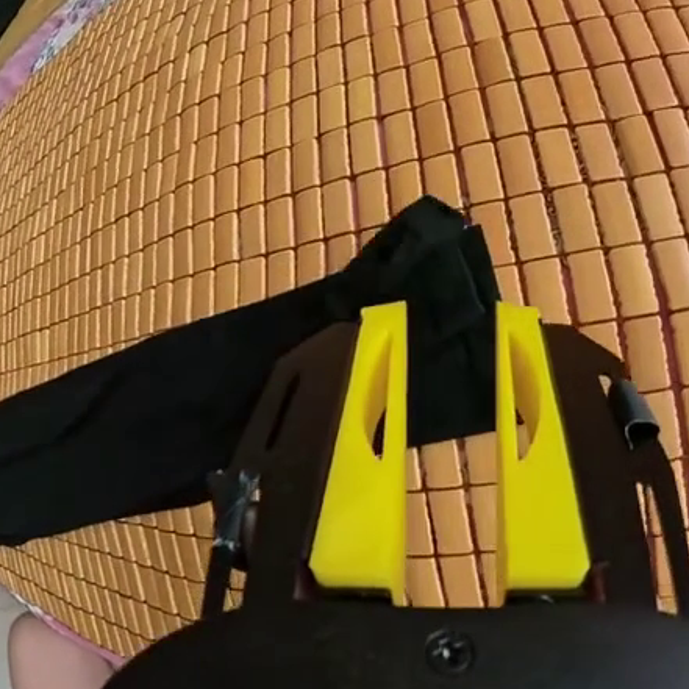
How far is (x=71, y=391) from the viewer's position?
39.4 cm

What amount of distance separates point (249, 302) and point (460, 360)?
0.498 ft

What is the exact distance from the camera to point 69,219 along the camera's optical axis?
0.444 m

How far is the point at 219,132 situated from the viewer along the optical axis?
1.099 feet

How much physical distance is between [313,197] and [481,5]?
180 millimetres

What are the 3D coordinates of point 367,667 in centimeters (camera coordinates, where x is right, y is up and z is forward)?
(0.1, -4.0, 4.6)

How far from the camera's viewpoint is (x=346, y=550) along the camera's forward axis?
0.066 metres

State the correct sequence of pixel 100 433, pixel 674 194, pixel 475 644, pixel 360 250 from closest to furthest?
pixel 475 644 < pixel 674 194 < pixel 360 250 < pixel 100 433

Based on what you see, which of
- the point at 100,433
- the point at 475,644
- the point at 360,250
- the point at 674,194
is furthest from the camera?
the point at 100,433

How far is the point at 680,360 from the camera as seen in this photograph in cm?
17.4

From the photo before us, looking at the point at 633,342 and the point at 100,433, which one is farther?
the point at 100,433

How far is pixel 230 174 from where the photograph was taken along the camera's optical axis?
1.056 ft

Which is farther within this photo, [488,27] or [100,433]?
[100,433]

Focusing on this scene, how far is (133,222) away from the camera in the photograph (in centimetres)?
38.0

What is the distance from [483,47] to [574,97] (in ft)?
0.237

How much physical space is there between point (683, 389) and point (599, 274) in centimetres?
7.6

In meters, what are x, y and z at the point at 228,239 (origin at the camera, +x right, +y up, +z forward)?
(-0.087, 0.075, 0.317)

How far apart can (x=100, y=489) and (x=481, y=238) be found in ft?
1.296

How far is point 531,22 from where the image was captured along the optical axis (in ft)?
0.709

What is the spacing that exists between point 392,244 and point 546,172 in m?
0.098

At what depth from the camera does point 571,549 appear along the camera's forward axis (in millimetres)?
57

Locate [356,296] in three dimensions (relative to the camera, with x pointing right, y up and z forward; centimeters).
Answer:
(0.7, 2.9, 26.1)
